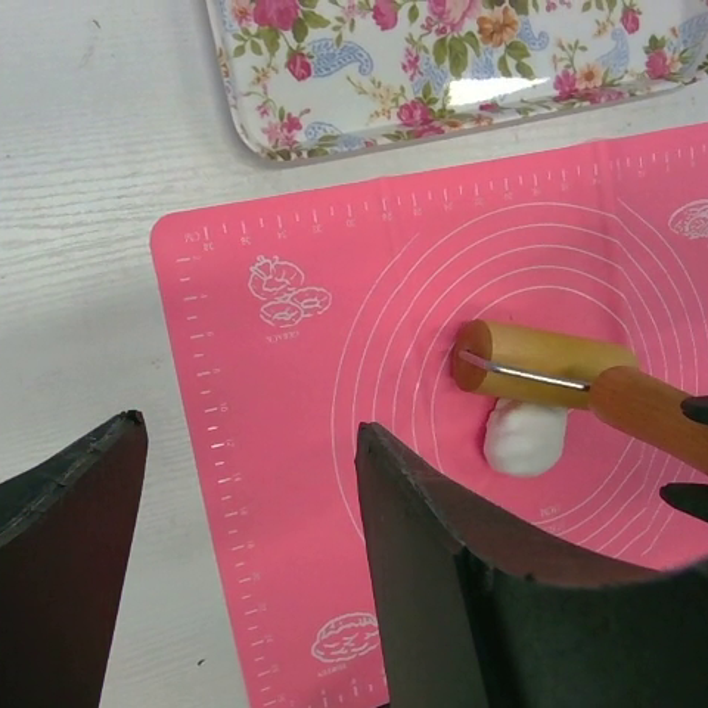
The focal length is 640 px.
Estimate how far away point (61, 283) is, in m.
0.307
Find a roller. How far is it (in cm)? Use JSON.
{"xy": [514, 362], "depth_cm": 33.3}
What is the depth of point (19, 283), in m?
0.302
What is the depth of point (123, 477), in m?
0.132
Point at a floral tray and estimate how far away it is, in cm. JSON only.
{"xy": [353, 74], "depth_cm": 32.7}
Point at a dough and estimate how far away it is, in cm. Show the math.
Location: (527, 427)
Opposite edges: (486, 434), (562, 446)
Span in pixels = √((562 − 486)² + (446 − 434)²) = 77 px
True span ≈ 4.5 cm
Depth = focal length × true span ÷ span in pixels = 640 × 4.5 ÷ 77 = 37.4 cm
